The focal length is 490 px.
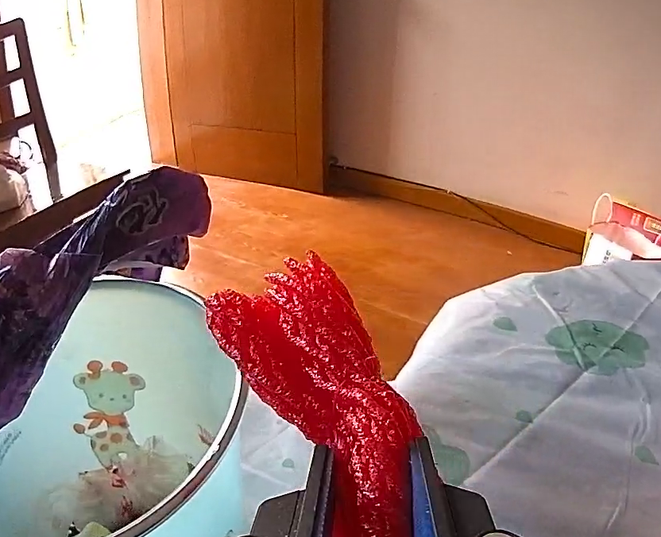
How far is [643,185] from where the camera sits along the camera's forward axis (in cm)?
136.8

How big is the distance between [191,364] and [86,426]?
5.23 inches

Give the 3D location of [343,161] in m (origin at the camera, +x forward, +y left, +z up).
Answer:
(1.961, -0.049, 0.435)

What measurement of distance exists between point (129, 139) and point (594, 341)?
310.1 centimetres

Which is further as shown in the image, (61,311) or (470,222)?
(470,222)

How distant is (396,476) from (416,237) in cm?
157.4

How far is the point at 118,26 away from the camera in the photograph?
296.7cm

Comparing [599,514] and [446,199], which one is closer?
[599,514]

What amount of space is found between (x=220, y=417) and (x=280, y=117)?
5.519ft

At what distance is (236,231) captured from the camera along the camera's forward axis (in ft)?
5.576

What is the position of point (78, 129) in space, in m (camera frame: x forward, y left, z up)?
(3.091, 1.799, 1.036)

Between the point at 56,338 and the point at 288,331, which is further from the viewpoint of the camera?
the point at 56,338

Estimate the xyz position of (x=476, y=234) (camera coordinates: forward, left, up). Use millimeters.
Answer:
(1664, -506, 125)

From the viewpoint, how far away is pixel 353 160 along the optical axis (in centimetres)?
192.9

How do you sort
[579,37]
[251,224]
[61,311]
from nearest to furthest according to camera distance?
1. [61,311]
2. [579,37]
3. [251,224]

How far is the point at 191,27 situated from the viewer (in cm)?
184.0

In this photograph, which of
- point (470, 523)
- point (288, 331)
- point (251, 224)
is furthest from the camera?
point (251, 224)

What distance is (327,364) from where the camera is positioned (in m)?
0.135

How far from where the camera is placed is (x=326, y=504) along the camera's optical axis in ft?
0.287

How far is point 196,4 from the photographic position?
1771mm

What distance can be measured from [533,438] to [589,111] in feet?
4.957

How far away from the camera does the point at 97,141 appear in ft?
9.719
